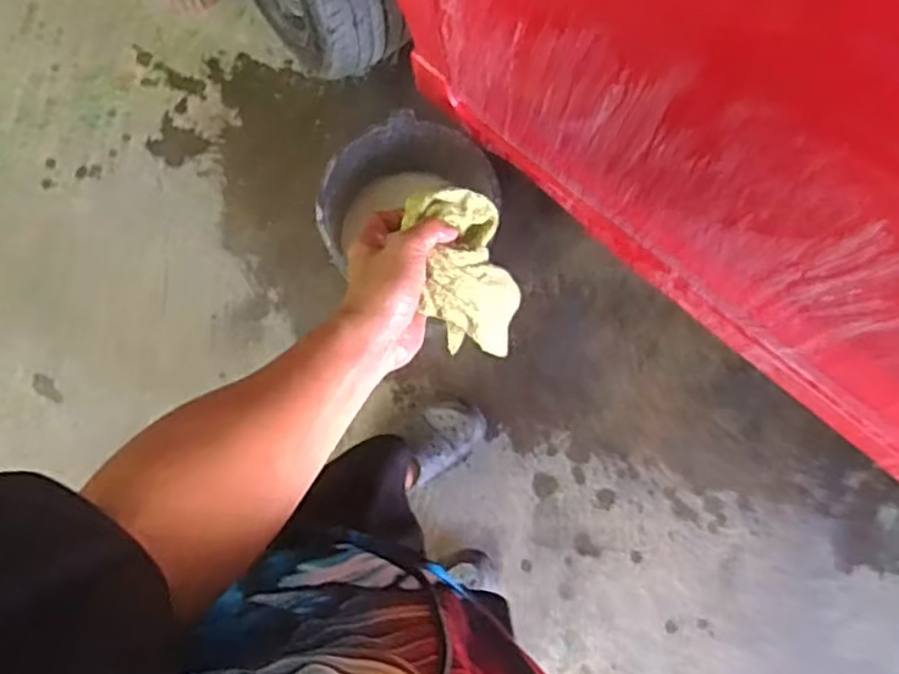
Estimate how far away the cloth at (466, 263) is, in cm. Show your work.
Edge pixels: (448, 187), (490, 355)
Actual span ≈ 15.3 cm
Apparent span = √((490 - 448)² + (355 - 187)²) = 173 px
Focal length ≈ 710 px
Depth = focal length × actual span / apparent span = 710 × 15.3 / 173 = 62.8 cm
